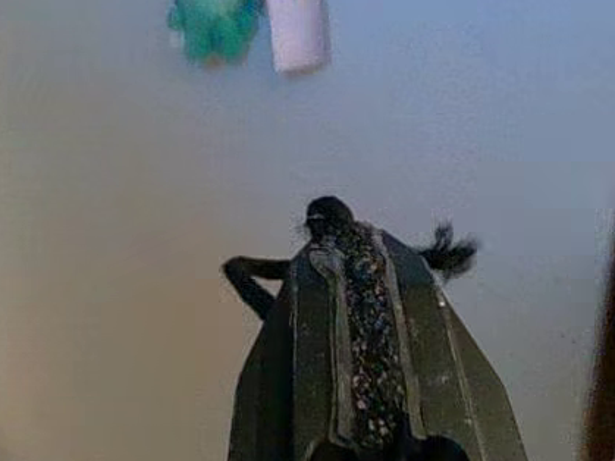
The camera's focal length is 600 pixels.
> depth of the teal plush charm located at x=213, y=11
49.8 centimetres.
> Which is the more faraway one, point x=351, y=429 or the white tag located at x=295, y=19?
The white tag located at x=295, y=19.
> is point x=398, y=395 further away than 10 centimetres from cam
Nope.
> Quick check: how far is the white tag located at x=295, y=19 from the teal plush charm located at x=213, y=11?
7.2 centimetres.
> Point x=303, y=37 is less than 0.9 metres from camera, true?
Yep.
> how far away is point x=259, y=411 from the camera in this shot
7.2 centimetres.
